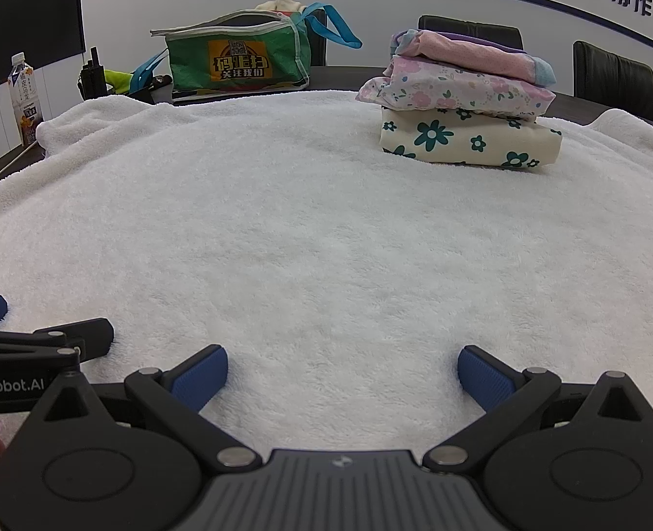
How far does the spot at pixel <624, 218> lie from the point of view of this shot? approx. 249 mm
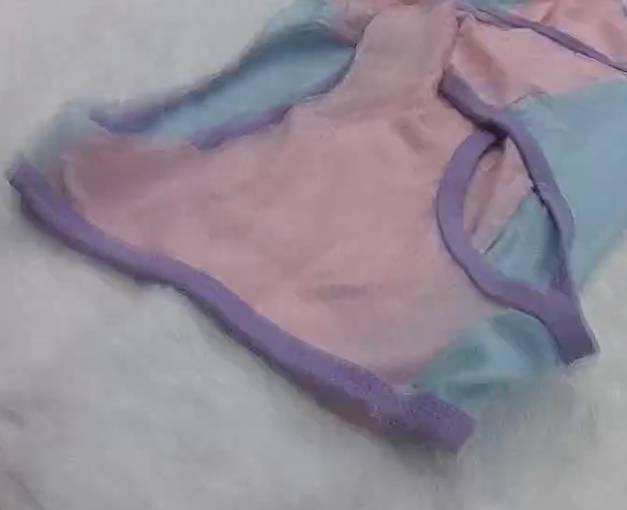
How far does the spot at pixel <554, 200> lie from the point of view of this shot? approx. 319 mm
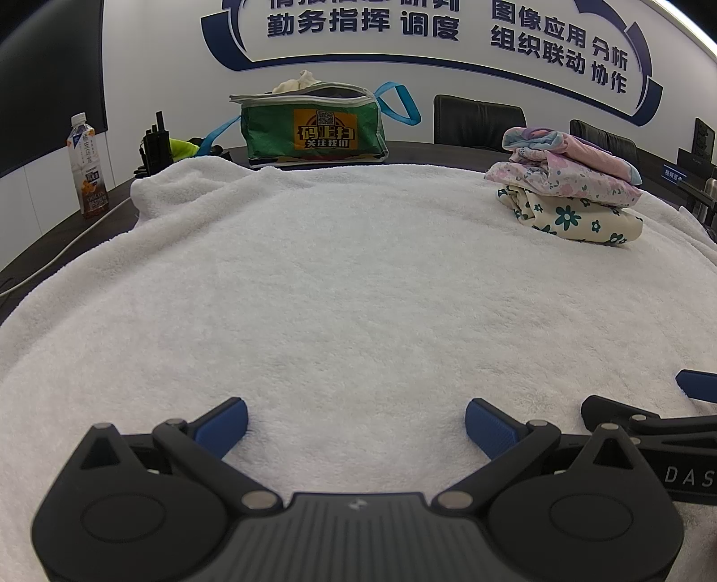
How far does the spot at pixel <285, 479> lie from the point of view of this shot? approx. 128 mm
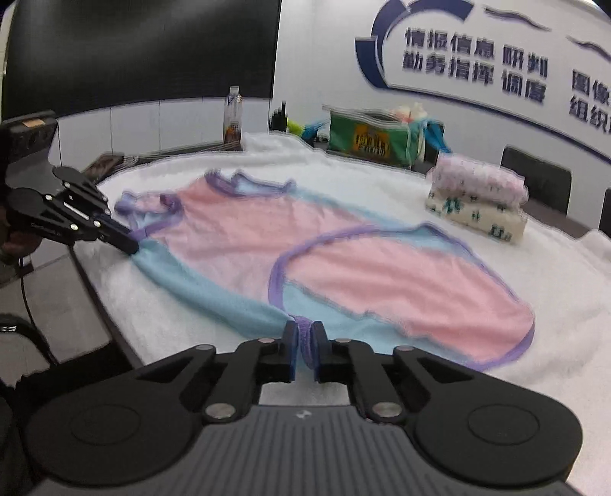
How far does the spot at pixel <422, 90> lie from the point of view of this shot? approx. 2171 mm
